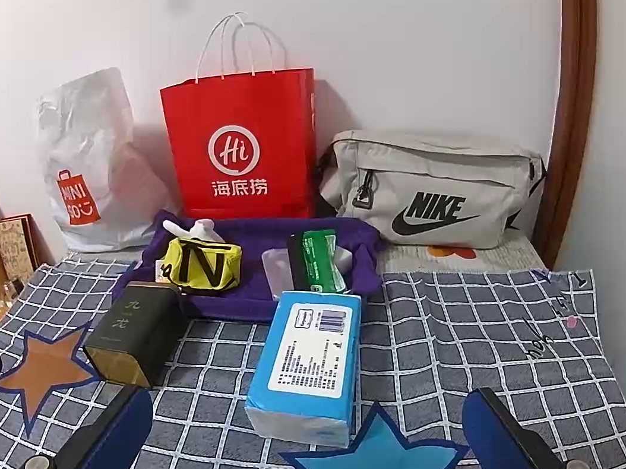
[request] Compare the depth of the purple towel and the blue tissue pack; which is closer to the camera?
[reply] The blue tissue pack is closer to the camera.
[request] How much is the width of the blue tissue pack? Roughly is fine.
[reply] Around 90 millimetres across.
